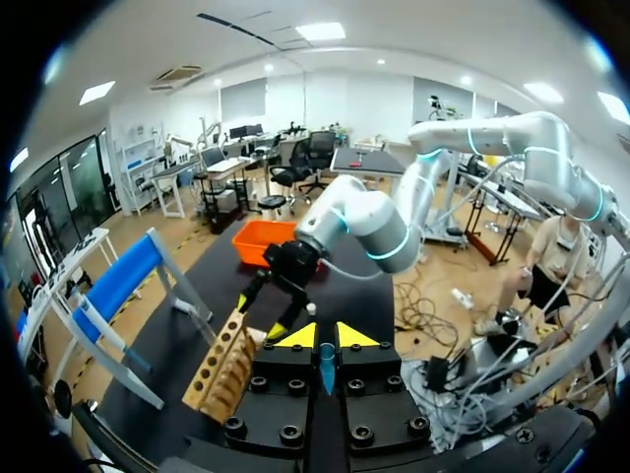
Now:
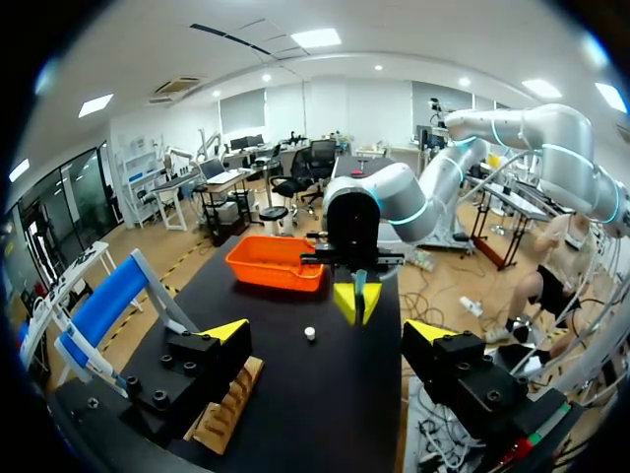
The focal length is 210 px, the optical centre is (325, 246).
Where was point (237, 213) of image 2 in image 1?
[236, 201]
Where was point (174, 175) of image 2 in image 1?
[173, 163]
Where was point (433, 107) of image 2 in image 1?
[433, 105]
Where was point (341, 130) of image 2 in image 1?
[340, 122]
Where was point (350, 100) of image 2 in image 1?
[351, 92]
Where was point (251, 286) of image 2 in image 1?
[256, 267]
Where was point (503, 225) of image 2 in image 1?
[497, 222]
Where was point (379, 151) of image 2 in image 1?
[377, 144]
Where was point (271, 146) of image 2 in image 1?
[270, 136]
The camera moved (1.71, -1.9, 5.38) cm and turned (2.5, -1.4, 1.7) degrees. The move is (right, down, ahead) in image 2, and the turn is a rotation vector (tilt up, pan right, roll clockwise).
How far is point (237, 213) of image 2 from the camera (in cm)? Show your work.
In image 1: (236, 201)
Lens distortion: too large to triangulate
Estimated depth ~ 268.7 cm
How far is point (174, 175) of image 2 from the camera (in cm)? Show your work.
In image 1: (173, 163)
Lens distortion: too large to triangulate
Estimated depth ~ 371.5 cm
